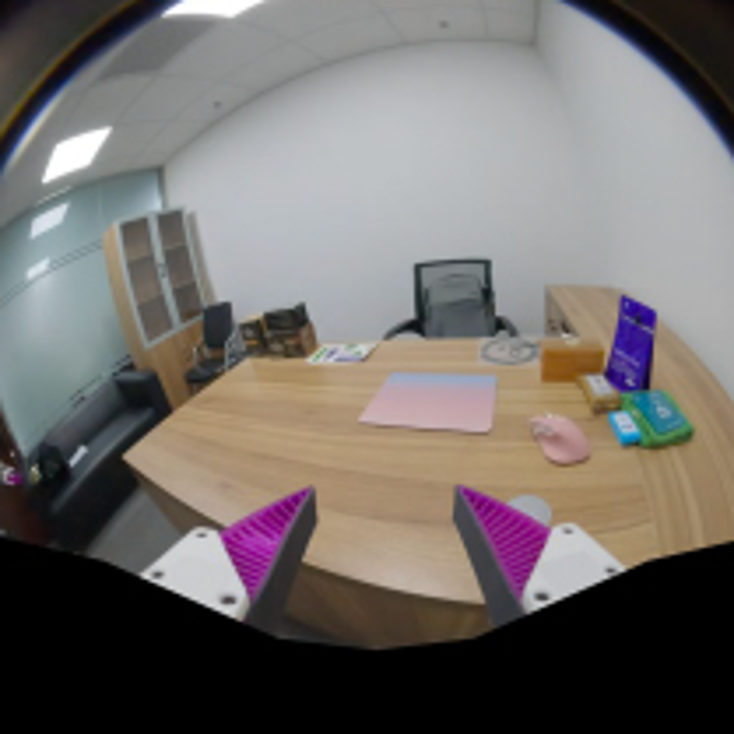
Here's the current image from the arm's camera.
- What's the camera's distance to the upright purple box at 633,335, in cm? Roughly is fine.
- It's about 44 centimeters away.
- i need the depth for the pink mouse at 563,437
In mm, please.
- Roughly 387 millimeters from the viewpoint.
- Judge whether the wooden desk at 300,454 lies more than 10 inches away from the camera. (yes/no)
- yes
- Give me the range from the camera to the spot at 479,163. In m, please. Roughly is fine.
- 1.46 meters, roughly.
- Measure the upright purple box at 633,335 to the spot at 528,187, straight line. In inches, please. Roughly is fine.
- It's about 58 inches.
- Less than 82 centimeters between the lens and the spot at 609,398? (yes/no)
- yes
